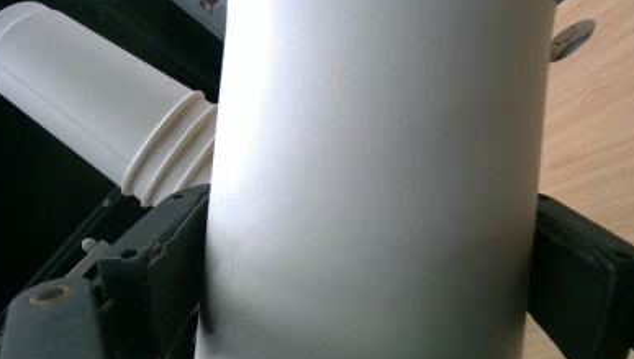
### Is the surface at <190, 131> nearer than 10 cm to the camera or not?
no

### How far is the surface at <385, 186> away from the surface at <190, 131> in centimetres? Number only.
18.4

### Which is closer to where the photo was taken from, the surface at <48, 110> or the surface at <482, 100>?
surface at <482, 100>

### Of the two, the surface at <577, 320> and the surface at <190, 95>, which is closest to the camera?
surface at <577, 320>

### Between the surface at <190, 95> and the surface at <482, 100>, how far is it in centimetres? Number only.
20.2

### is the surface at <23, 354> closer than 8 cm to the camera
yes

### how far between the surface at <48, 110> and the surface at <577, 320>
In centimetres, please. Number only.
26.7

